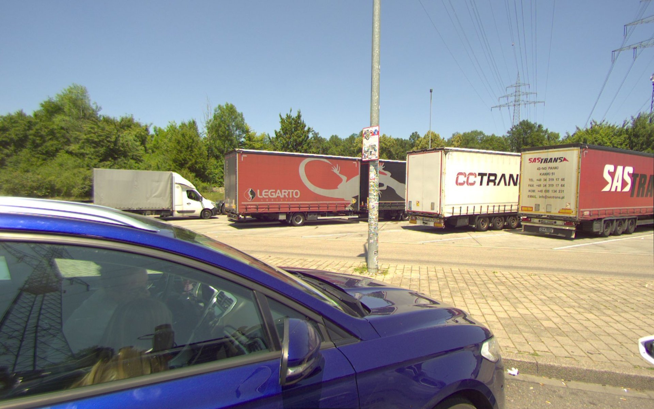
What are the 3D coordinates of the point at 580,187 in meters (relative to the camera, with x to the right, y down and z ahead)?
(10.97, -0.79, 14.64)

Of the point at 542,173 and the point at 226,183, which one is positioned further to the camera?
the point at 226,183

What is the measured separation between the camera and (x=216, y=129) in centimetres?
4057

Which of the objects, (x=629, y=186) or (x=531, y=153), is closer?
(x=531, y=153)

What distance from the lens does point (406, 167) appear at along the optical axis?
17.7 meters

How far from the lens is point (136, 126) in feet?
144

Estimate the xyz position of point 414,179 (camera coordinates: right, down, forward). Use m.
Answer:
(4.39, -1.39, 17.33)

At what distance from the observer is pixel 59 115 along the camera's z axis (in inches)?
1550

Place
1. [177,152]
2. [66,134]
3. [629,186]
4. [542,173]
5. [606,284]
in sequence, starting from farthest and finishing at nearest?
[66,134] → [177,152] → [629,186] → [542,173] → [606,284]

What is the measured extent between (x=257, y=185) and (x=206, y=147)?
30256mm

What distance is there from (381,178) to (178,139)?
2580cm

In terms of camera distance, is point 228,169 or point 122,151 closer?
point 228,169

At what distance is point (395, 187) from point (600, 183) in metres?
10.8

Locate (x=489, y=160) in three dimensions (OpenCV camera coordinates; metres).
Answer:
(8.33, -2.34, 17.49)

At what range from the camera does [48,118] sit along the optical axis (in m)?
43.2

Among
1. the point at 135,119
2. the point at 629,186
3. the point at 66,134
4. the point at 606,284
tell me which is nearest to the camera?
the point at 606,284

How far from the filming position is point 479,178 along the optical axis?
17.2 m

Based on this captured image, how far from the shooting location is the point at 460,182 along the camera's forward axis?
54.2 feet

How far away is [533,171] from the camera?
15.7 metres

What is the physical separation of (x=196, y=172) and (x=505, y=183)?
31.7m

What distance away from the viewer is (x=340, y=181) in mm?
20502

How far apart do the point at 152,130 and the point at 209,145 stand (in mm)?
9029

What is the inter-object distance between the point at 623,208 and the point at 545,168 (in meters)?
5.38
